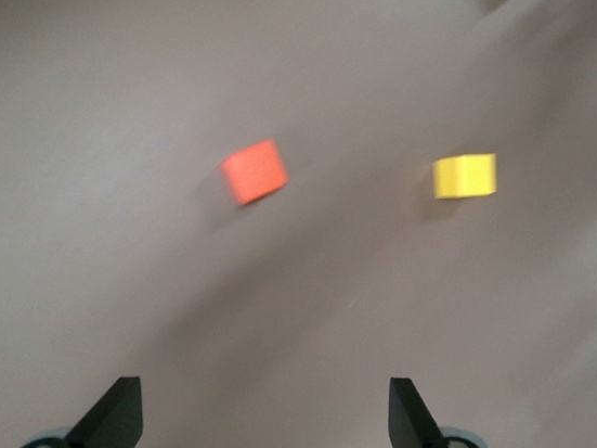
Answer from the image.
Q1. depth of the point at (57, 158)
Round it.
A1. About 42 cm.

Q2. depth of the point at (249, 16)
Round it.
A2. About 47 cm.

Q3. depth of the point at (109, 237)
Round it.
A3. About 44 cm.

